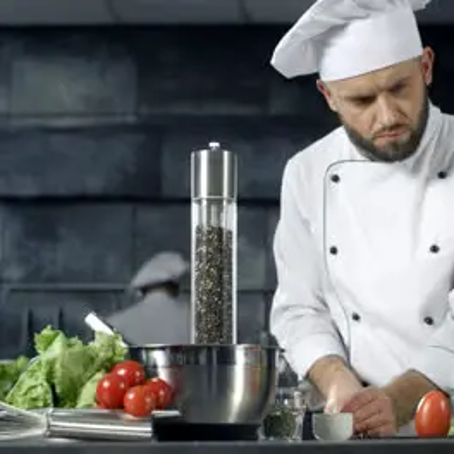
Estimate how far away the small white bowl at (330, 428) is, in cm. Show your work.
Edge pixels: (311, 426), (353, 426)
Physical size ≈ 6.1 cm
Size in the image = 353 - 311 = 42 px
Focal length ≈ 1850 px
Depth = focal length × physical size / size in the image = 1850 × 6.1 / 42 = 268.7 cm
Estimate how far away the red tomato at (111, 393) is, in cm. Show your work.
Edge pixels: (111, 372), (111, 409)
Physical size ≈ 5.0 cm
Size in the image = 409 - 372 = 37 px
Depth = focal length × physical size / size in the image = 1850 × 5.0 / 37 = 250.0 cm
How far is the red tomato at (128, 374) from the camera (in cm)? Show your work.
Edge pixels: (111, 372), (145, 372)
Physical size ≈ 4.7 cm
Size in the image = 145 - 111 = 34 px
Depth = focal length × physical size / size in the image = 1850 × 4.7 / 34 = 255.7 cm
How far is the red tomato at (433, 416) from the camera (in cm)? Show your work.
Edge pixels: (433, 390), (433, 437)
Physical size ≈ 7.2 cm
Size in the image = 437 - 390 = 47 px
Depth = focal length × physical size / size in the image = 1850 × 7.2 / 47 = 283.4 cm
